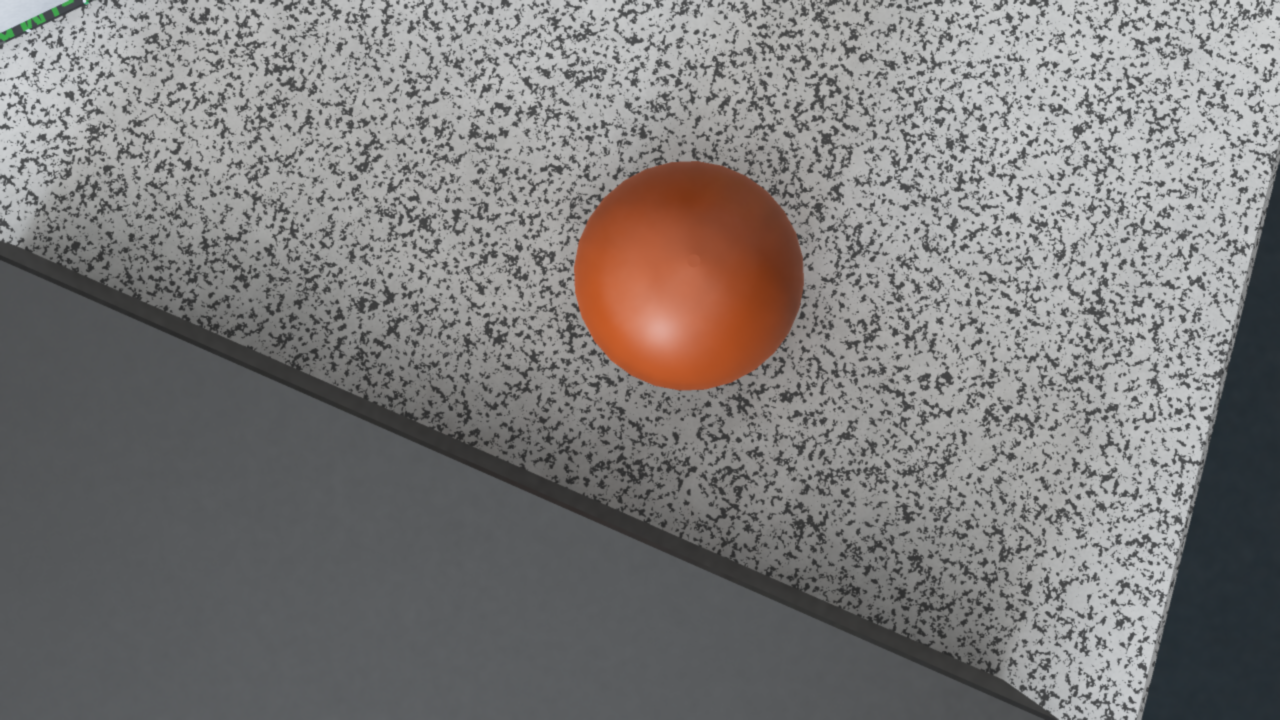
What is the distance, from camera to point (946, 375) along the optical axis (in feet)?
0.838

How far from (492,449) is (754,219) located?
0.262 feet

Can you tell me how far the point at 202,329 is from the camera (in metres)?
0.250

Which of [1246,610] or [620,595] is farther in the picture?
[1246,610]

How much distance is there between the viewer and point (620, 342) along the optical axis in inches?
8.68

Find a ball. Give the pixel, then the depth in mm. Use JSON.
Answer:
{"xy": [688, 275], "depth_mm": 211}

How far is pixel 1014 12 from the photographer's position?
0.260 meters

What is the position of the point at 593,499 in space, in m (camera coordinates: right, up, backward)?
(-0.010, -0.030, -0.253)

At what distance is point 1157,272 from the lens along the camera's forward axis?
257mm

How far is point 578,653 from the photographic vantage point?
0.705 ft

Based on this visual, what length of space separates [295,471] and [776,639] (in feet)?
0.309

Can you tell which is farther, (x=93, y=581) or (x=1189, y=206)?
(x=1189, y=206)

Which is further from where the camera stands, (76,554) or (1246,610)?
(1246,610)

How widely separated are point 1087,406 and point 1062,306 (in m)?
0.022

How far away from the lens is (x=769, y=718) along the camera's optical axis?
0.214 m

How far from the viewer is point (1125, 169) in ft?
0.845

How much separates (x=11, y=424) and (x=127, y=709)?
0.057 metres

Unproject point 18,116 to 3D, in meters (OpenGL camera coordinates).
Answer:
(-0.137, 0.054, -0.258)
